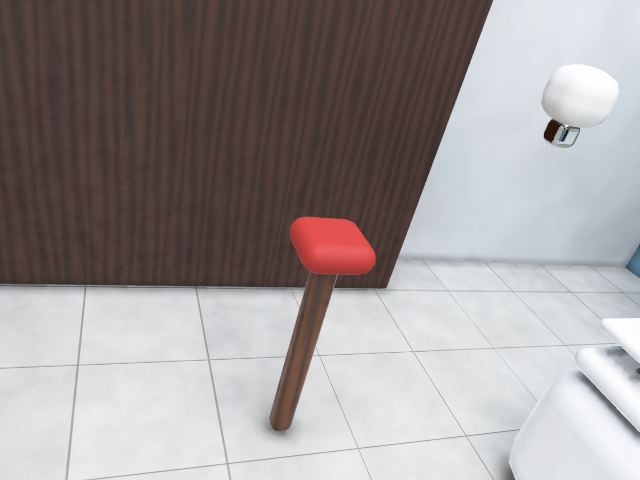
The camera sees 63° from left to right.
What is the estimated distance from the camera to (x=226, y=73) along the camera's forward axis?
1245 millimetres

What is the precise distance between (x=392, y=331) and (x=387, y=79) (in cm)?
74.0

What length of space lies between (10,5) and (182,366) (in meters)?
0.86

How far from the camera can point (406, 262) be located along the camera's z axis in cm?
200.0

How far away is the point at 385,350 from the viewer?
4.965 ft

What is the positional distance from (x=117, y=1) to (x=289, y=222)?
708mm

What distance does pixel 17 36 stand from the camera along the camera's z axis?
1079 mm

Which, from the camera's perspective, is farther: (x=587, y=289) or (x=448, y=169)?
(x=587, y=289)

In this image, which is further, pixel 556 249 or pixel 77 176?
pixel 556 249

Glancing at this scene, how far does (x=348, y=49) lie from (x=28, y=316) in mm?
1036

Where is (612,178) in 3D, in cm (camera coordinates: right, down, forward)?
(119.2, -25.1, 212.5)

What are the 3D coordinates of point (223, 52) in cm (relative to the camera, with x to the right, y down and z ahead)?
(-22.5, -43.8, 121.8)

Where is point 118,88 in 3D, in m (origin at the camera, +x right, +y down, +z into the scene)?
(-0.460, -0.346, 1.191)

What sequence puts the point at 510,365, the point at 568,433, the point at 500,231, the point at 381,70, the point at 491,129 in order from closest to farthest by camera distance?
the point at 568,433 → the point at 381,70 → the point at 510,365 → the point at 491,129 → the point at 500,231

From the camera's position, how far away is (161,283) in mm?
1507

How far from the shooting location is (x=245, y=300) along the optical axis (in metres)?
1.56

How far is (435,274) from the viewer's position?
6.475ft

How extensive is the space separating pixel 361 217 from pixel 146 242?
0.63 meters

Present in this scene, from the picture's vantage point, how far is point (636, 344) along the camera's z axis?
3.220 feet

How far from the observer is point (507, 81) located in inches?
68.03

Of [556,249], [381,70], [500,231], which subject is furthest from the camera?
[556,249]

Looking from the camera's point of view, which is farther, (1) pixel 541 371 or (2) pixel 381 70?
(1) pixel 541 371

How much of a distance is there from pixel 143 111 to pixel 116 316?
0.54 meters
